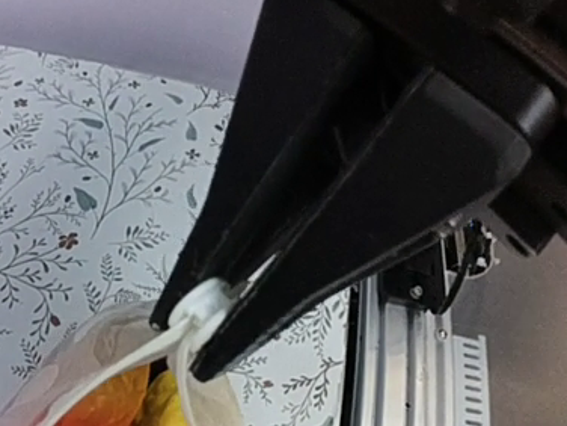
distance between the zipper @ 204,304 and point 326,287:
27 mm.
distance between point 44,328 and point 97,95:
295 mm.
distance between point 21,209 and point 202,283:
396 mm.
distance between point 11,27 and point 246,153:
687 mm.
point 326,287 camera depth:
91 mm.
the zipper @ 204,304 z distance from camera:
102 mm.
